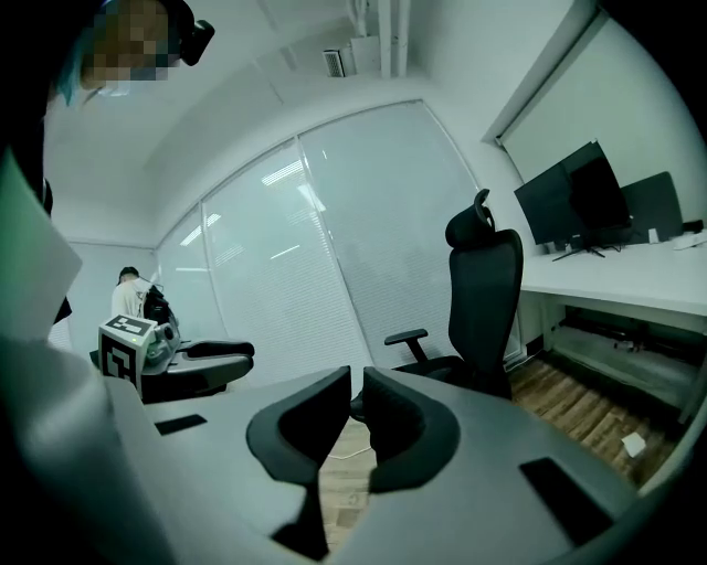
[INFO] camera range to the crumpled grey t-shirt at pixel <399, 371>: not found
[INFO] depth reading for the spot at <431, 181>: 111 cm
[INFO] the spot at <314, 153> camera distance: 122 cm
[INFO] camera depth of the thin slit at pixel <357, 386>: 119 cm
